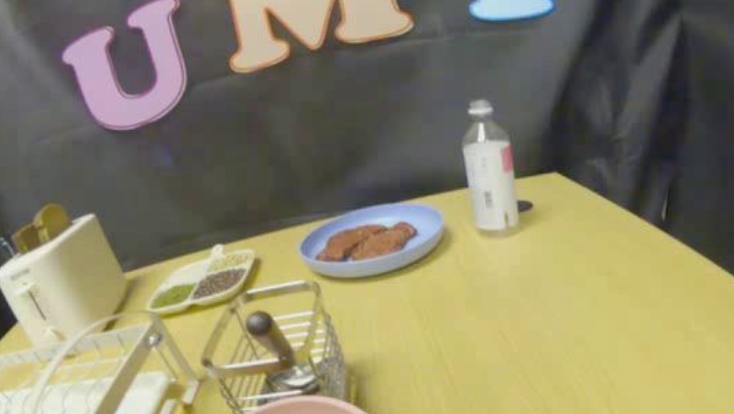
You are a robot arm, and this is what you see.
[INFO] estimated depth of point <595, 112>: 0.862 meters
[INFO] nearer the camera, point <610, 265> or point <355, 94>: Point <610, 265>
[INFO] shallower of point <362, 222> and point <156, 129>: Point <362, 222>
[INFO] point <663, 6> depth value: 0.760 meters
[INFO] point <243, 312> range from camera: 0.559 meters
[INFO] point <595, 112> to point <610, 265> straight line: 0.546 meters
[INFO] real distance point <355, 94> to point <663, 6>: 0.741 meters
